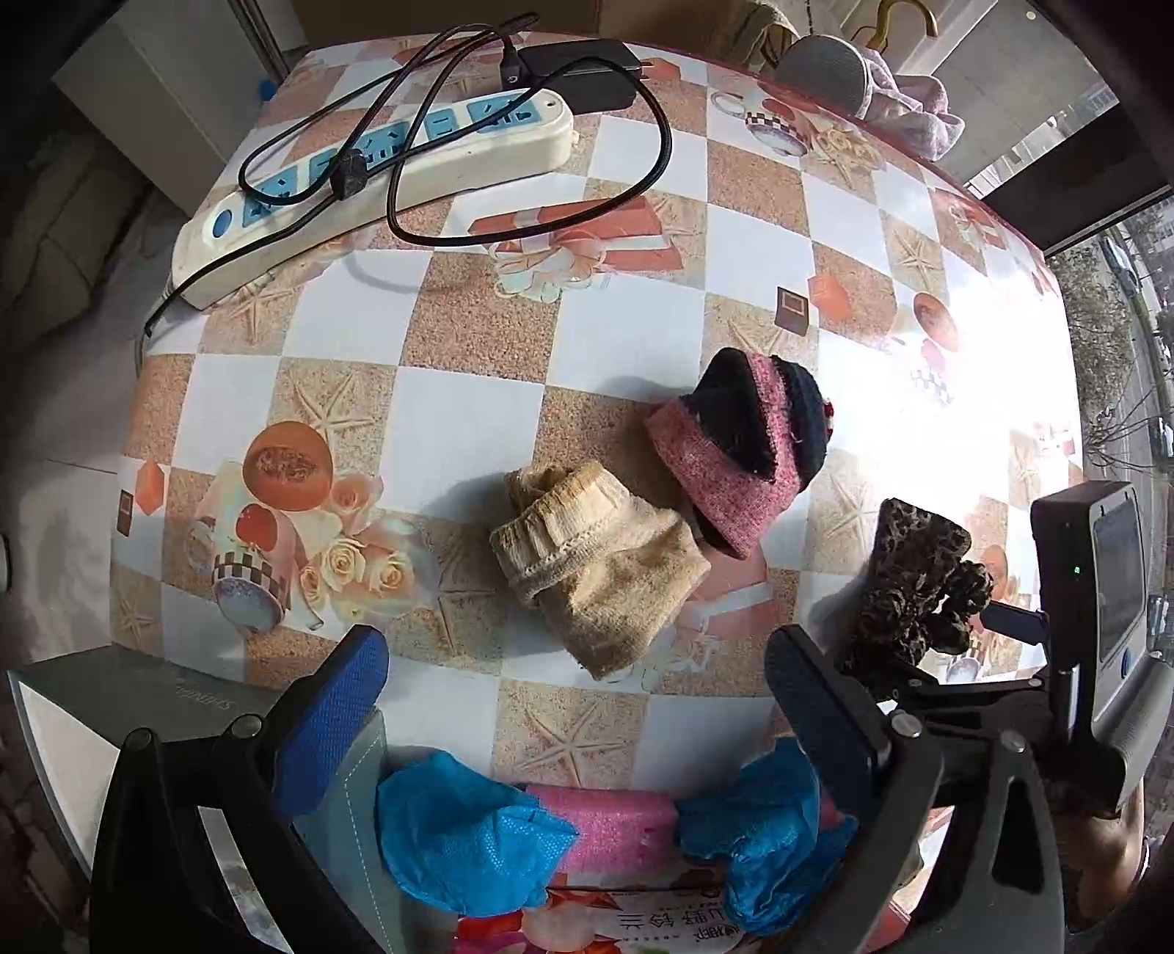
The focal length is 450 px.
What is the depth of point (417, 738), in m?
0.178
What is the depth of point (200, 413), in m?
0.173
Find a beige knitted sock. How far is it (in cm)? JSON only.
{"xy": [609, 564], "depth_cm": 14.7}
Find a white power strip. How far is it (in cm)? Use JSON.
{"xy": [532, 140], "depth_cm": 16.7}
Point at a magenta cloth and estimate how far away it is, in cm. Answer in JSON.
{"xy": [625, 829], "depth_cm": 16.3}
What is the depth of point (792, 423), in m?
0.145
